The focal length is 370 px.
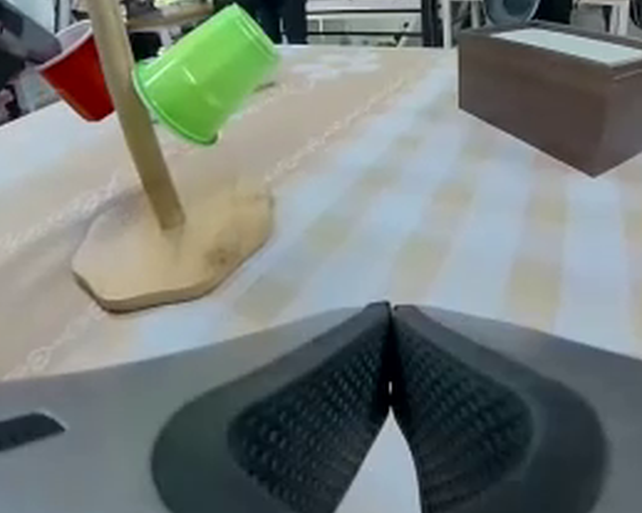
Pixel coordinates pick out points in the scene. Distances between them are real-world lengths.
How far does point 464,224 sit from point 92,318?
25.6cm

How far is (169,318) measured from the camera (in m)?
0.237

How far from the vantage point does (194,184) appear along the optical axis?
349 mm

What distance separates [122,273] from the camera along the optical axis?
25.9cm

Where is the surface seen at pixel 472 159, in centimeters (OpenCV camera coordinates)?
(13.4, -8.1, 30.9)

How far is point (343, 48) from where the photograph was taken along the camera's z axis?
0.722 meters

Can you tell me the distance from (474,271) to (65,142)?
1.919ft

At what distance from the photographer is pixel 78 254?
0.938ft

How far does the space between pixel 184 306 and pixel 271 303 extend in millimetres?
55

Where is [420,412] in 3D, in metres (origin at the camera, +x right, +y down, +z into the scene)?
(0.025, 0.043, 0.102)

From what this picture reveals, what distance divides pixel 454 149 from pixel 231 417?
319mm

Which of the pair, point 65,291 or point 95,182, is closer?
point 65,291

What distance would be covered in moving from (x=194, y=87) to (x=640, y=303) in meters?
0.288

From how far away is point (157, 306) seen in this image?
0.244 meters

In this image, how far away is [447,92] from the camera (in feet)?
1.453

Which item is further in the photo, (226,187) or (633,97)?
(226,187)

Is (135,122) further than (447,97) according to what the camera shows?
No

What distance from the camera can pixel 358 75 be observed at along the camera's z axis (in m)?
0.558

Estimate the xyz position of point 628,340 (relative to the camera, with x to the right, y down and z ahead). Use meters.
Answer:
(0.152, 0.055, 0.163)

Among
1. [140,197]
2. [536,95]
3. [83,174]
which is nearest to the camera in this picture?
[536,95]

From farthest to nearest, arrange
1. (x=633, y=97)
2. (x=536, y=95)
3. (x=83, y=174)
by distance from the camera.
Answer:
1. (x=83, y=174)
2. (x=536, y=95)
3. (x=633, y=97)

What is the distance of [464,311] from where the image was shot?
0.203m

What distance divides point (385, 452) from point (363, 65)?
0.603 meters
